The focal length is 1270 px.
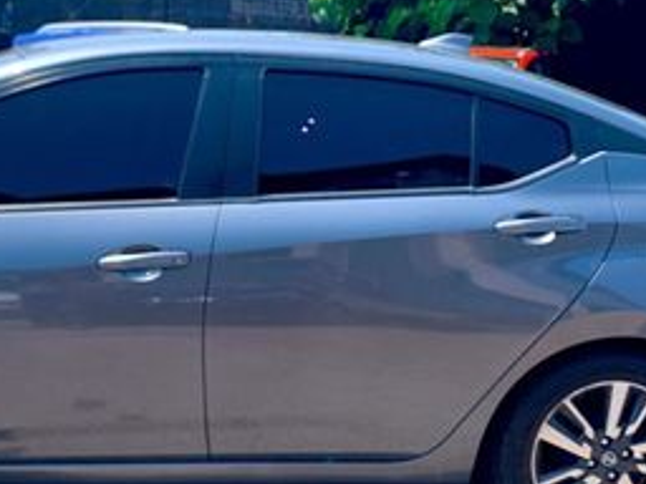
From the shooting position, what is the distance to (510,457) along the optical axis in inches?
159

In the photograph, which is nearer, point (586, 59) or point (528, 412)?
point (528, 412)

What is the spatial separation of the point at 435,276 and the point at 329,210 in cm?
37

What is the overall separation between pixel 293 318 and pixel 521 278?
2.31ft

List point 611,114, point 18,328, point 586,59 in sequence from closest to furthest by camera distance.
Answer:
point 18,328 → point 611,114 → point 586,59

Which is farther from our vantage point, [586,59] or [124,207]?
[586,59]

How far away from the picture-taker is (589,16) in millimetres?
12977

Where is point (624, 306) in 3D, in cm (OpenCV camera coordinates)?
(90, 19, 398)

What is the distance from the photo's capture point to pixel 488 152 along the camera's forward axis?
4.07 metres

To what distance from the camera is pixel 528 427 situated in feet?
13.2

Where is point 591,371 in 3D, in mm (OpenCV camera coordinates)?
(813, 399, 4041)

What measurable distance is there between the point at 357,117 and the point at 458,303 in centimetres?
65

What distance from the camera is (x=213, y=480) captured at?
12.6ft

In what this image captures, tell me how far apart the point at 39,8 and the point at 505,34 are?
12.8 m

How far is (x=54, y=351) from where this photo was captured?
3622 mm

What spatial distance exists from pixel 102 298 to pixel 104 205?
0.29 m

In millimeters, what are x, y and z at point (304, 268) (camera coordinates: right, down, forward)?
(-59, 79, 3784)

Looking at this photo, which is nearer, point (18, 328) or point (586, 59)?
point (18, 328)

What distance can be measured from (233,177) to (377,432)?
89cm

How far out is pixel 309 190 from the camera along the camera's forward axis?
390 centimetres

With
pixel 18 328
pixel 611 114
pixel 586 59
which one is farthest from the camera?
pixel 586 59

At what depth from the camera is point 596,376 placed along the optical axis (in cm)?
404

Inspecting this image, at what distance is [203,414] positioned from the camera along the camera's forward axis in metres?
3.77
